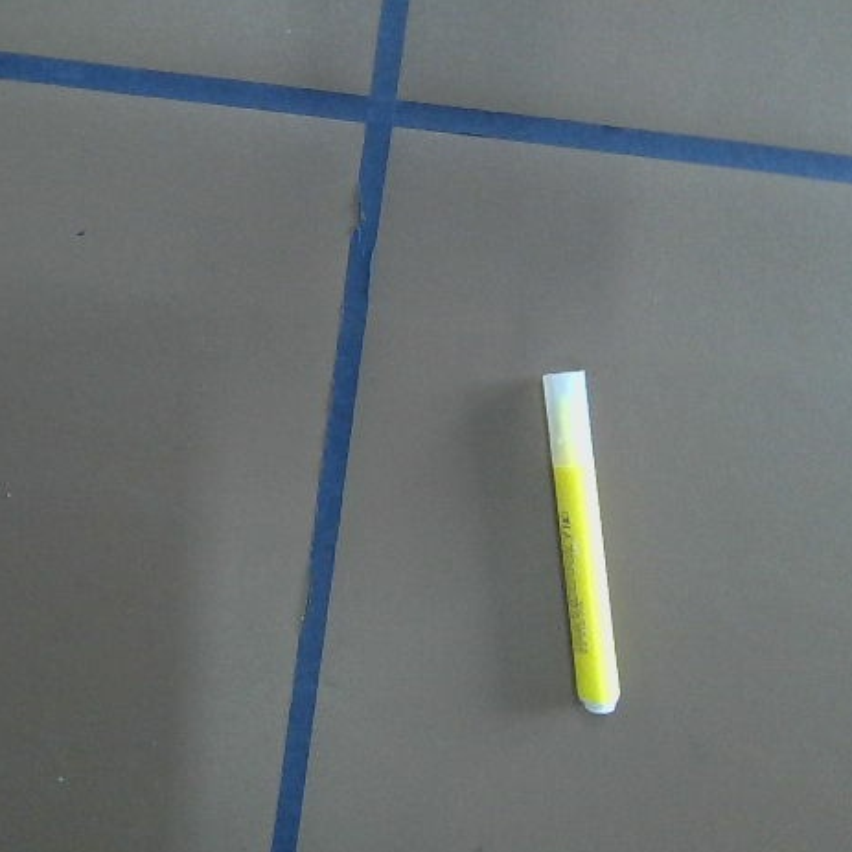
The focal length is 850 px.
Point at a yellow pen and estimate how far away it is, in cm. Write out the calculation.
Pixel: (565, 391)
Endpoints: (563, 374), (600, 712)
Size in pixels = √((600 − 563)² + (712 − 374)²) = 340 px
True size ≈ 13.4 cm
Distance from the camera = focal length × true size ÷ size in pixels = 850 × 13.4 ÷ 340 = 33.5 cm
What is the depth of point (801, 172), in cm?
32.8
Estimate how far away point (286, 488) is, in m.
0.336
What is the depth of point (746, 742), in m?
0.341
